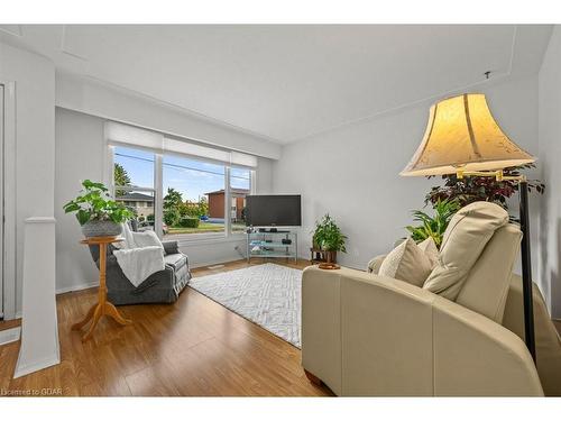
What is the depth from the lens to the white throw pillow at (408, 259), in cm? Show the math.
Opposite edges: (410, 238), (387, 276)
Real size parallel to the image plane ≈ 22.1 cm
Size in pixels = √((410 - 387)² + (276 - 238)²) = 44 px
Focal length ≈ 230 px
Depth = focal length · real size / size in pixels = 230 · 22.1 / 44 = 115.5 cm
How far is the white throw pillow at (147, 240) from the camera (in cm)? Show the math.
Opposite edges: (133, 239), (161, 241)
Real size parallel to the image plane ≈ 34.4 cm
Size in pixels = √((161 - 133)² + (241 - 239)²) = 28 px
Depth = focal length · real size / size in pixels = 230 · 34.4 / 28 = 282.6 cm
